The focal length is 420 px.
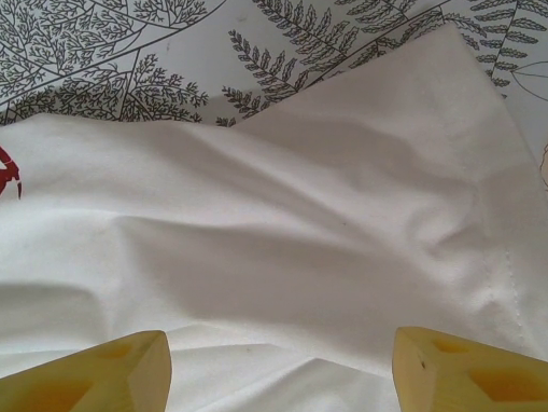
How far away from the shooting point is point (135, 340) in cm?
8.5

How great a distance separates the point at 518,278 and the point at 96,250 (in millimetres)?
157

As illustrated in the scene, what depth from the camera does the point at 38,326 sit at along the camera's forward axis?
0.17 metres

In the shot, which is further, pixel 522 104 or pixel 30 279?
pixel 30 279

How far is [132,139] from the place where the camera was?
15.4cm

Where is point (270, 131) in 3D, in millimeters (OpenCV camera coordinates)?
(-1, -28, 157)

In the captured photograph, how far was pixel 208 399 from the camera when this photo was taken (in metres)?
0.17

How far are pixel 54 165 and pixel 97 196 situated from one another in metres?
0.02

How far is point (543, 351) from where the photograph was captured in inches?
5.84

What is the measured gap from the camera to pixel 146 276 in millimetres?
157

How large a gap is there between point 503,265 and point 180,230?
119 millimetres

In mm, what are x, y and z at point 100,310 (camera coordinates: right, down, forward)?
(-67, 40, 165)

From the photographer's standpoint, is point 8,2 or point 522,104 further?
point 8,2

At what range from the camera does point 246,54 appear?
0.16 m

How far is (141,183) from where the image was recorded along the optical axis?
155 millimetres

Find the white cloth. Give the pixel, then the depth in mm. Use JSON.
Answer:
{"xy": [284, 242], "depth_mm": 158}

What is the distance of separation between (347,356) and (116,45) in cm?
14.8
